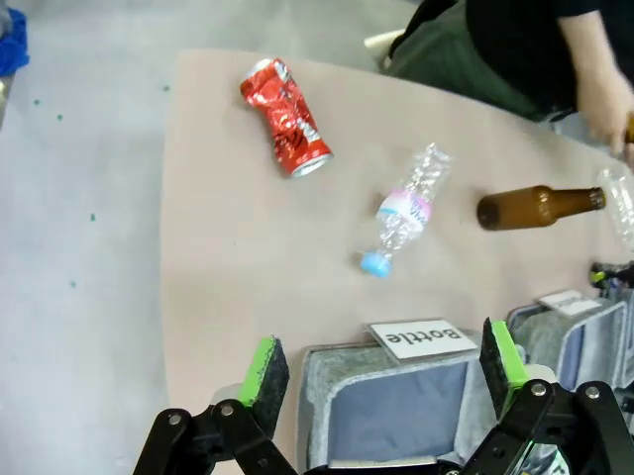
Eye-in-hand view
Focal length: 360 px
**Give the depth of the point at (152, 17) relative to the camera. Report lengths in centimetres. Number only.**
110.5

**Give the depth of the point at (394, 304) relative to the camera. Report lengths in centimetres. Number only.**
42.9

**Give the depth of the point at (461, 275) relative to the camera. Report lengths in centimetres. Number only.**
46.6

**Give the depth of the point at (79, 200) relative to the camera. Report lengths in centimetres. Number only.**
102.7

**Give the depth of the point at (480, 277) relative to the camera. Report lengths in centimetres. Number only.**
47.8

